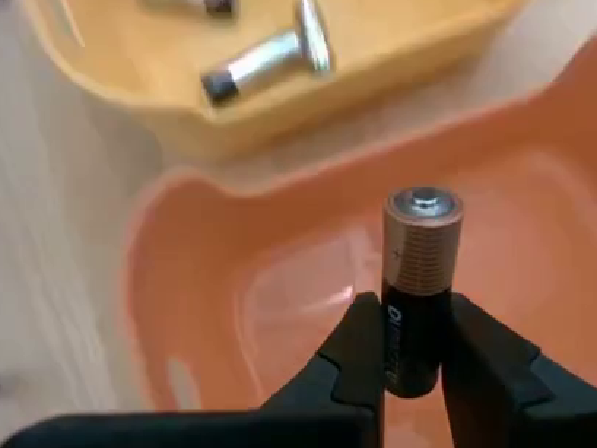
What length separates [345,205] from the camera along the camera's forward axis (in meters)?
0.190

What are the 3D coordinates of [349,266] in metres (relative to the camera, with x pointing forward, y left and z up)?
(0.203, -0.023, -0.018)

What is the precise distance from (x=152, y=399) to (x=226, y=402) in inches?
1.88

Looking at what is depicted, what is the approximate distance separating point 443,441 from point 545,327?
0.066 m

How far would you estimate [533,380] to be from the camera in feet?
0.204

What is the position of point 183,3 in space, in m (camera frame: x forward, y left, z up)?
(0.238, 0.054, 0.106)

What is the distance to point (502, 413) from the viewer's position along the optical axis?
6.1 centimetres

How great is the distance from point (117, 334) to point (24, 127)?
10.6 cm

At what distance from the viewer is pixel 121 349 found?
0.204 meters

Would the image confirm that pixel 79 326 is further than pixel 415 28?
No

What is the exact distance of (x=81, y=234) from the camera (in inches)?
8.60

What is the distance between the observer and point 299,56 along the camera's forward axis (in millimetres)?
222

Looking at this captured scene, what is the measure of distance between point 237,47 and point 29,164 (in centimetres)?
10.7

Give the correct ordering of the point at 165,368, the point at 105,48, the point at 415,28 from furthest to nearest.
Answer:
the point at 415,28 > the point at 105,48 > the point at 165,368

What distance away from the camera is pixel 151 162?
0.225 meters

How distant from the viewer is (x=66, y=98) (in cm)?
23.6

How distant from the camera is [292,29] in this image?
0.759 ft

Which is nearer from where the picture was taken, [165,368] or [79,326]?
[165,368]

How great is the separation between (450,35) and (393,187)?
0.207 feet

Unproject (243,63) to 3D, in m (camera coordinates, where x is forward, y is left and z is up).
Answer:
(0.221, 0.024, 0.073)

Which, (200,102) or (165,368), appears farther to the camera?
(200,102)

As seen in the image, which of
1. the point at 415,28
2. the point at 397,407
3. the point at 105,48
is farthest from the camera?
the point at 415,28

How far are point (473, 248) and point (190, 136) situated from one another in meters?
0.127
